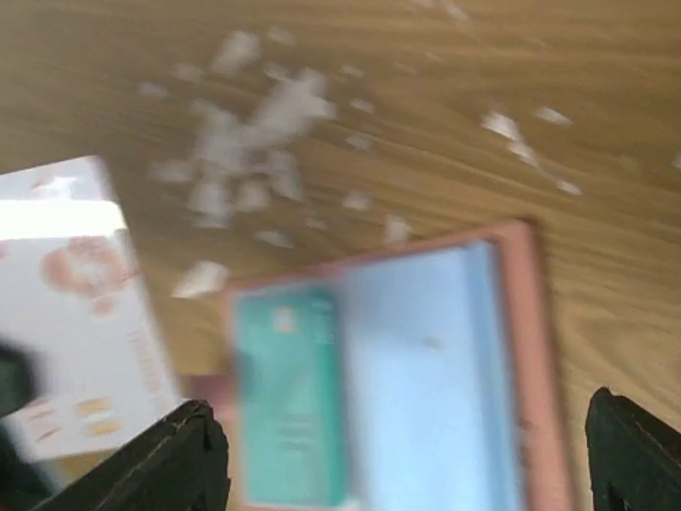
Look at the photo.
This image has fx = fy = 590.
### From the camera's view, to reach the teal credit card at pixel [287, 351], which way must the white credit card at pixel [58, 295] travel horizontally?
right

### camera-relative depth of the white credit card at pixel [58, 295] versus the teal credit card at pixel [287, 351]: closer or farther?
closer

